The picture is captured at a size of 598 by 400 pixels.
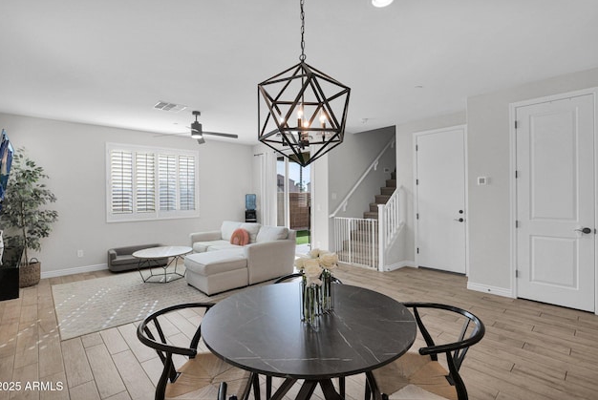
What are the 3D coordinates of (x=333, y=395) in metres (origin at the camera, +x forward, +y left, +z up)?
(1.39, -0.16, -0.92)

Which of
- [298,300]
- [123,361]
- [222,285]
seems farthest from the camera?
[222,285]

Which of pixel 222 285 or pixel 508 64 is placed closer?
pixel 508 64

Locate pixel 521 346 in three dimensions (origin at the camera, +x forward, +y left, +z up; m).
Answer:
(2.63, -1.96, -1.29)

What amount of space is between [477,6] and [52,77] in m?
4.15

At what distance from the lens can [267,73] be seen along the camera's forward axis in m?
3.20

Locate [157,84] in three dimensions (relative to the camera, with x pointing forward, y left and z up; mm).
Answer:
(3509, 1667, 1358)

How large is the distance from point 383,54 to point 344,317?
2.42 meters

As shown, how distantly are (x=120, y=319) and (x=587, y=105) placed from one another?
570 cm

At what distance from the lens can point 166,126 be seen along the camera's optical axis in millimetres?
5611

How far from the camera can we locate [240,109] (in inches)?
180

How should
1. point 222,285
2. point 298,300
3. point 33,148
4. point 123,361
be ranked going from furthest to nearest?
point 33,148
point 222,285
point 123,361
point 298,300

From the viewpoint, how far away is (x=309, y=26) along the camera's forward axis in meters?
2.32

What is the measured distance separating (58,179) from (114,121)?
135 cm

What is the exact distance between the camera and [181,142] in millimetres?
6541

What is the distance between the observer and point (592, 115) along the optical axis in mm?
3259

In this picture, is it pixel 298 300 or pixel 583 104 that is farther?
pixel 583 104

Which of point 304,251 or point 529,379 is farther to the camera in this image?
point 304,251

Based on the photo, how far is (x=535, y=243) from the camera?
3.65 meters

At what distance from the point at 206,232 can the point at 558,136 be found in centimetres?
590

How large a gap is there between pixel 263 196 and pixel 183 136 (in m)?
2.27

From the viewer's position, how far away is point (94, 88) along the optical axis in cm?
361

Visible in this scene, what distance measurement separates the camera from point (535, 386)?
6.82 ft
